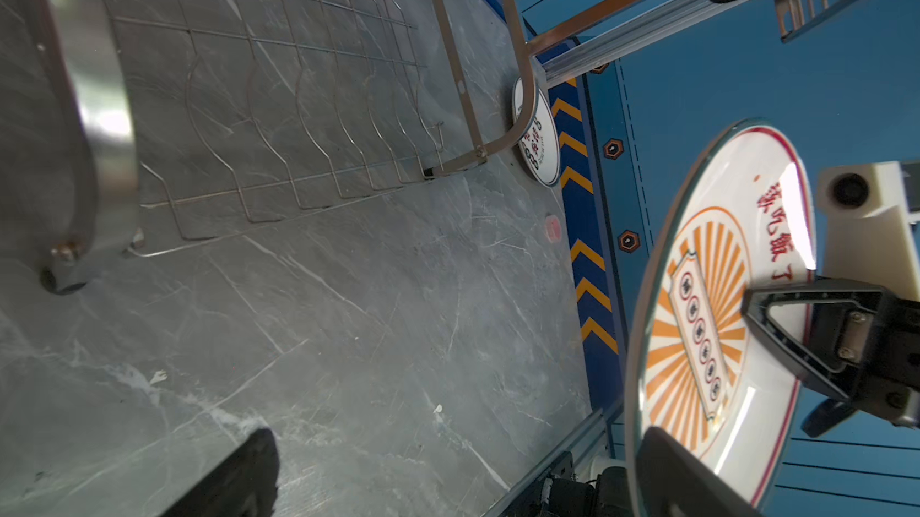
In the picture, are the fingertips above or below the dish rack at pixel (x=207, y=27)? Below
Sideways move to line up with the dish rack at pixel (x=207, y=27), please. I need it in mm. Left by 174 millimeters
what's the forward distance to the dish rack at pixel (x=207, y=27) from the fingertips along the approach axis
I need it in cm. Approximately 23.6 centimeters
